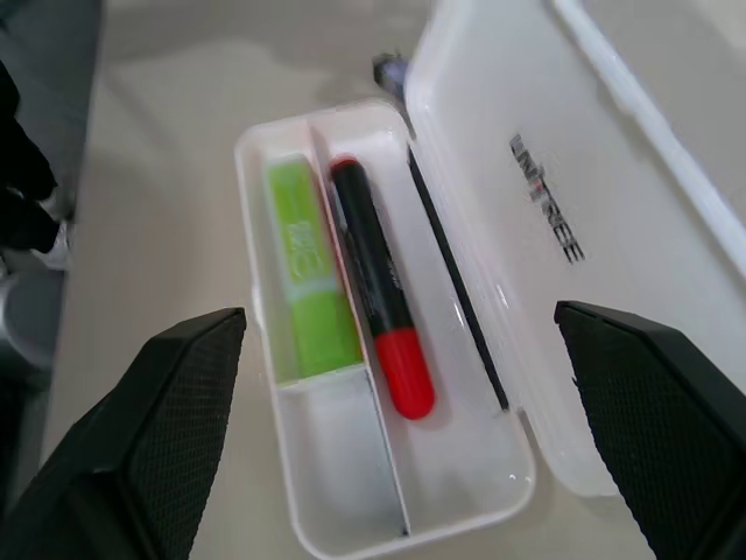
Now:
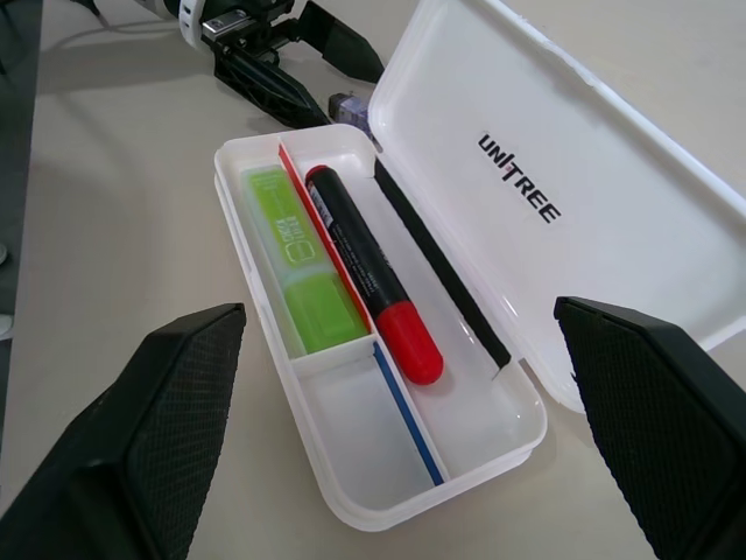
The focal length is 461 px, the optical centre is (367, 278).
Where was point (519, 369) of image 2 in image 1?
[515, 420]
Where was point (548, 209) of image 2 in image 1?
[572, 247]
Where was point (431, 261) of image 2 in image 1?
[451, 276]
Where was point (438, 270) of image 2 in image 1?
[456, 287]
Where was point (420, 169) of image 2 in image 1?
[452, 164]
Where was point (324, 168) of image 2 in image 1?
[348, 160]
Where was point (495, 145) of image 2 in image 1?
[525, 149]
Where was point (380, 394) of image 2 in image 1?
[369, 423]
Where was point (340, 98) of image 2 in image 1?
[385, 60]
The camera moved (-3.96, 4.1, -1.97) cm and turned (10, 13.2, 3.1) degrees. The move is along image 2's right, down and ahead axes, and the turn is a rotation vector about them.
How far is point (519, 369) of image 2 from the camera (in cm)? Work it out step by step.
In image 1: (515, 420)
Lens distortion: small
Corrected for the turn = (515, 420) rotated by (-10, -13.2, -3.1) degrees = (420, 499)
Shift in y = 499 - 369 = 130 px
Pixels from centre = 499 - 278 = 221 px
Depth = (focal length · move down - pixels from centre · move ahead) / shift = (461 · 4.1 - 221 · (-1.97)) / 130 = (1890.1 - (-435.37)) / 130 = 2325.47 / 130 = 17.9 cm
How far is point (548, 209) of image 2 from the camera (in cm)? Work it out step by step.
In image 1: (572, 247)
Lens distortion: small
Corrected for the turn = (572, 247) rotated by (-10, -13.2, -3.1) degrees = (455, 320)
Shift in y = 320 - 209 = 111 px
Pixels from centre = 320 - 278 = 42 px
Depth = (focal length · move down - pixels from centre · move ahead) / shift = (461 · 4.1 - 42 · (-1.97)) / 111 = (1890.1 - (-82.74)) / 111 = 1972.84 / 111 = 17.8 cm
